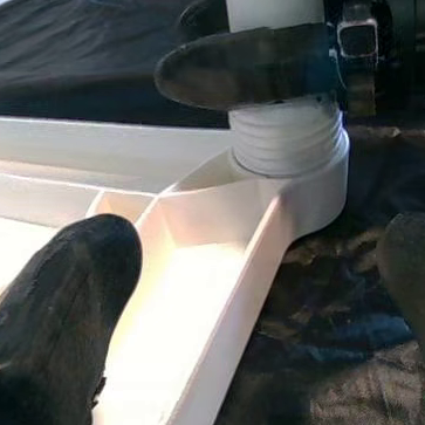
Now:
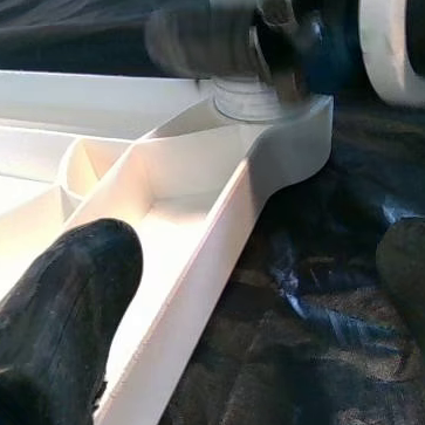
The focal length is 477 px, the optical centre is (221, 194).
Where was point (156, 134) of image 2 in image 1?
[178, 187]
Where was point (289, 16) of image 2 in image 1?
moved
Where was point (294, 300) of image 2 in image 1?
[314, 349]
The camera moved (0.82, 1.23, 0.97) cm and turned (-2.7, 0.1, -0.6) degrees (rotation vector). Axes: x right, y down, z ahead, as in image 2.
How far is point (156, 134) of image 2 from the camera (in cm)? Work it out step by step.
Match in image 1: (178, 187)
Lens distortion: small
With the camera's turn undone = (178, 187) rotated by (2.7, -0.1, 0.6) degrees = (177, 164)
Parallax in y = 164 - 134 = 30 px
Pixels from centre = 164 - 194 = -30 px
Depth = (focal length * move down - pixels from centre * move ahead) / parallax = (477 * 1.23 - (-30) * 0.97) / 30 = (586.71 - (-29.1)) / 30 = 615.81 / 30 = 20.5 cm
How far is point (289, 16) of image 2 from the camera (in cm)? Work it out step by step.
Match in image 1: it moved, so can't triangulate
Depth by eye ≈ 12.8 cm
